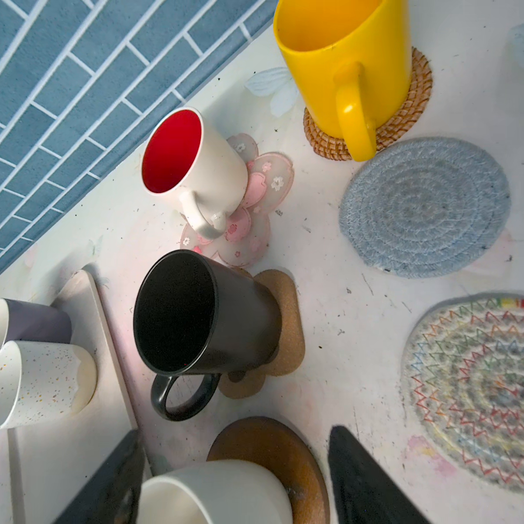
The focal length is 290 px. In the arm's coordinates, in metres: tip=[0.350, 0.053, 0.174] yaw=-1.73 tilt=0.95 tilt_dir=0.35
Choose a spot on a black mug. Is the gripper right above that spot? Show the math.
Black mug: pixel (235, 321)
Where the gripper would land: (352, 405)
Offset right in the image ≈ -0.050 m
Offset up in the image ≈ 0.051 m
Image right, in the arm's axes = (cos(yaw), sin(yaw)) = (cos(-1.73), sin(-1.73)) = (-0.159, -0.987)
Image up, in the arm's axes = (-sin(yaw), cos(yaw)) = (0.987, -0.159)
Move = offset right · image right + offset up · image up = -0.050 · (-0.159, -0.987) + 0.051 · (0.987, -0.159) = (0.058, 0.041) m
New position = tip + move = (0.350, 0.053) + (0.058, 0.041) = (0.408, 0.094) m
Distance to move = √(0.058² + 0.041²) = 0.071 m
Lined up (within 0.02 m)? 0.071 ≥ 0.02, so no
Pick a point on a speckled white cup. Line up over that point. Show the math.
Speckled white cup: pixel (43, 375)
Where the gripper would land: (352, 405)
Offset right in the image ≈ -0.318 m
Offset up in the image ≈ 0.018 m
Image right, in the arm's axes = (cos(yaw), sin(yaw)) = (cos(-1.73), sin(-1.73)) = (-0.159, -0.987)
Image up, in the arm's axes = (-sin(yaw), cos(yaw)) = (0.987, -0.159)
Move = offset right · image right + offset up · image up = -0.318 · (-0.159, -0.987) + 0.018 · (0.987, -0.159) = (0.068, 0.311) m
New position = tip + move = (0.350, 0.053) + (0.068, 0.311) = (0.418, 0.364) m
Distance to move = √(0.068² + 0.311²) = 0.318 m
Lined up before moving (within 0.02 m)? 0.318 ≥ 0.02, so no
